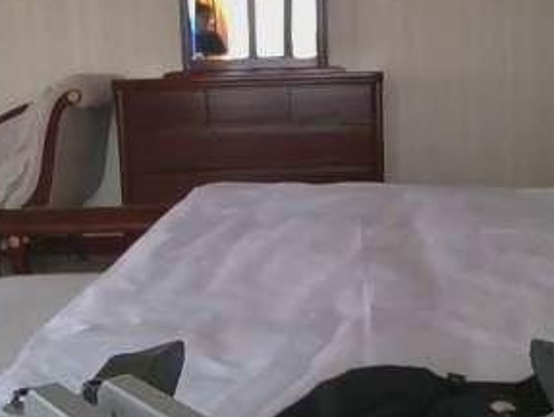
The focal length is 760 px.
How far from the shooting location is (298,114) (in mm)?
3205

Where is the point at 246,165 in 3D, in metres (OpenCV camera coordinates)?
(-0.127, -0.186, 3.248)

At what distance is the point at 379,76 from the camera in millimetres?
3160

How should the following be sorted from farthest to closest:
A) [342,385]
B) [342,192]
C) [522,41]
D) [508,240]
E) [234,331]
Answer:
[522,41]
[342,192]
[508,240]
[234,331]
[342,385]

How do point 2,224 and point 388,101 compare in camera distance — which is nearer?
point 2,224

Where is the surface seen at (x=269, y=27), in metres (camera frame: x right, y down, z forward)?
(-0.033, -0.850, 3.569)

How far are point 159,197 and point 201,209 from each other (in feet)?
5.86

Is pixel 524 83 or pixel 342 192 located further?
pixel 524 83

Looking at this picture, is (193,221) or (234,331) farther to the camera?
(193,221)

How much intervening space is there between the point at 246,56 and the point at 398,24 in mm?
736

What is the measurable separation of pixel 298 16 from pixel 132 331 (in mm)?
2895

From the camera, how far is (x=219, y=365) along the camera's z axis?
2.470 feet

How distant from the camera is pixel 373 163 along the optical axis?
126.62 inches

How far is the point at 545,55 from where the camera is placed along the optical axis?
11.570ft

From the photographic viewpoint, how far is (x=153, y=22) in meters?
3.61

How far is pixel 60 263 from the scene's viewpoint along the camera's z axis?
3.66m

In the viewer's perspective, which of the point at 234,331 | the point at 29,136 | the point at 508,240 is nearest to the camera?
the point at 234,331

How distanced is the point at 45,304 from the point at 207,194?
0.41 m

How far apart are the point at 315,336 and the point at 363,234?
42.8cm

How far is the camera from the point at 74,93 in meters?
2.99

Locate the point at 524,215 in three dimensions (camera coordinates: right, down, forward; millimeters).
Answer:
(451, 12, 1369)

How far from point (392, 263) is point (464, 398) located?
49.4cm

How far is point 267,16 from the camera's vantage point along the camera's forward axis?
3558mm
